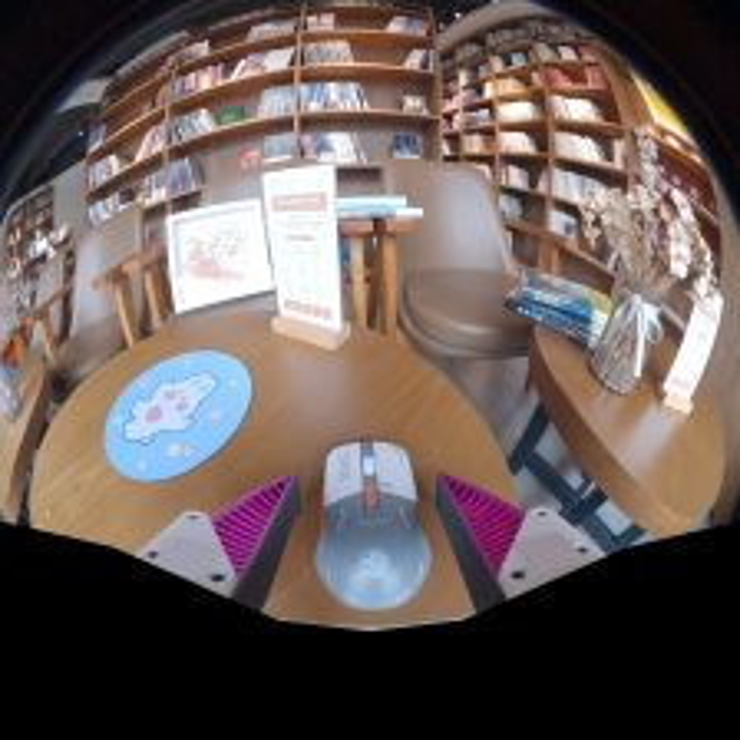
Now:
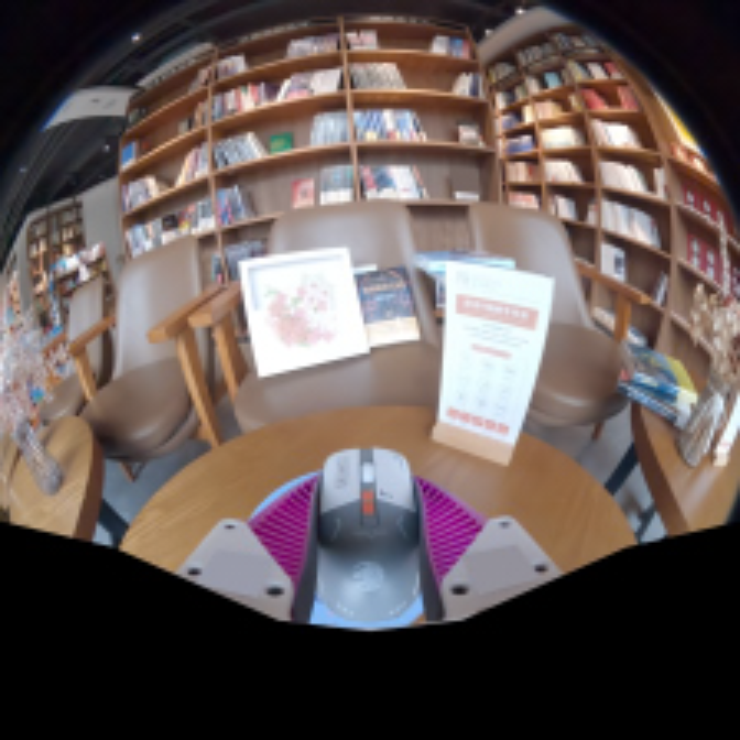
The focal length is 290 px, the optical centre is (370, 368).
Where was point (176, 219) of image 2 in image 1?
[133, 192]
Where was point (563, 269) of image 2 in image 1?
[486, 219]
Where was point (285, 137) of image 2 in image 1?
[236, 110]
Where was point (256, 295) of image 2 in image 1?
[178, 244]
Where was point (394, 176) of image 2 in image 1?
[334, 143]
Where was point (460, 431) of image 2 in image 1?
[296, 321]
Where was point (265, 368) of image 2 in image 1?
[182, 305]
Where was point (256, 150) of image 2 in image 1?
[207, 124]
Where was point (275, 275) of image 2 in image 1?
[196, 226]
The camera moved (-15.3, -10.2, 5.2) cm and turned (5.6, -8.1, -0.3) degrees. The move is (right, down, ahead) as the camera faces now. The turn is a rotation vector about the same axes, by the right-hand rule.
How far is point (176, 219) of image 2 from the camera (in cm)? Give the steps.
In image 1: (133, 192)
Lens distortion: too large to triangulate
Estimated depth ≈ 139.8 cm
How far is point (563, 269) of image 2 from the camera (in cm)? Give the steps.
In image 1: (486, 219)
Lens distortion: too large to triangulate
Estimated depth ≈ 83.3 cm
